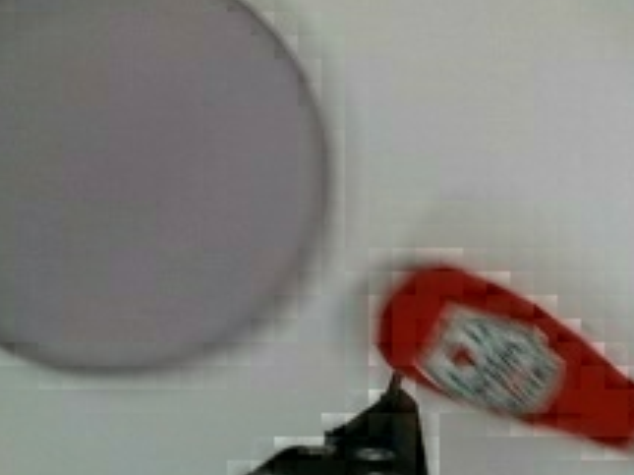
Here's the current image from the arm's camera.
Operator: The Ketchup at pixel (514, 361) — depth? It may not be in the frame, in which case answer "N/A".
Robot: Approximately 50.6 centimeters.
Operator: round grey plate visible?
Robot: Yes.
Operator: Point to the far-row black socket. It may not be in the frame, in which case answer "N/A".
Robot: N/A
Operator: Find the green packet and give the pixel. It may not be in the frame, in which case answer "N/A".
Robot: N/A
